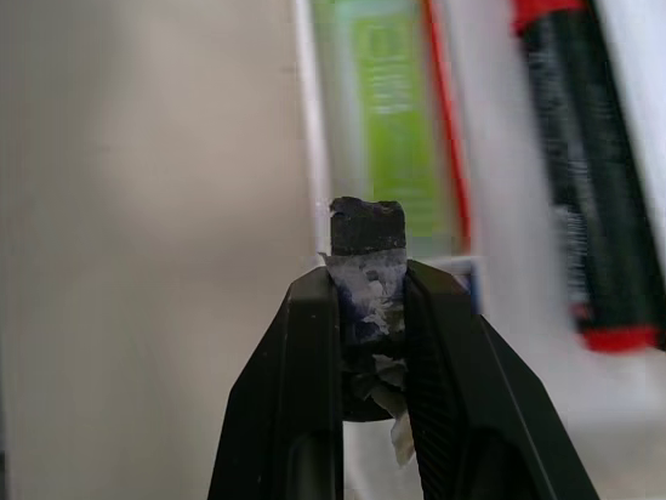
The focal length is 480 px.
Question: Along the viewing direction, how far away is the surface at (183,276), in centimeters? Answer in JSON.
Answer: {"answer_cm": 14.5}

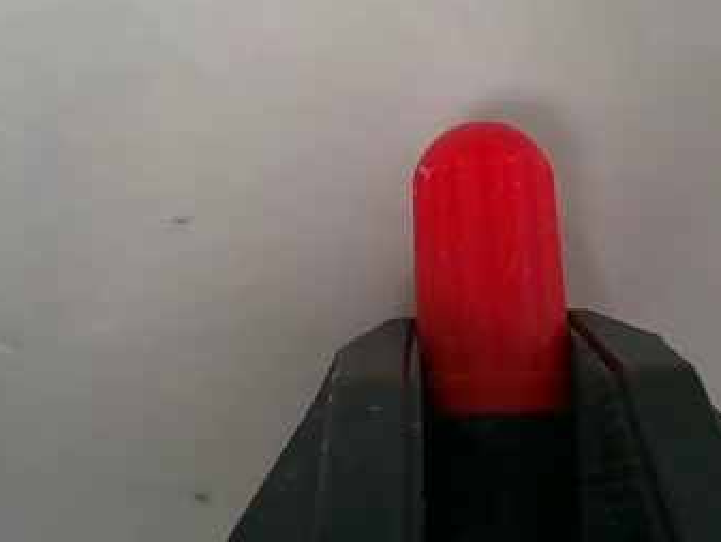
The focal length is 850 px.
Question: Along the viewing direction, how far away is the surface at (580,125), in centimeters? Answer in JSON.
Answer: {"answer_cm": 11.4}

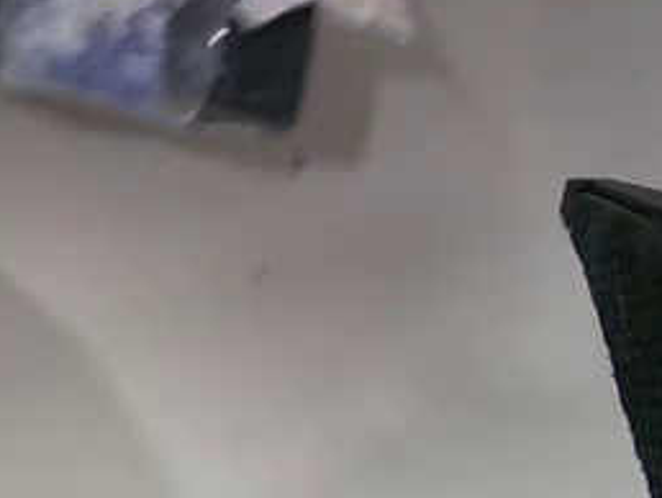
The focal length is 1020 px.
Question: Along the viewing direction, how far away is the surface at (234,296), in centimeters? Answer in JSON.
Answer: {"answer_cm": 11.5}

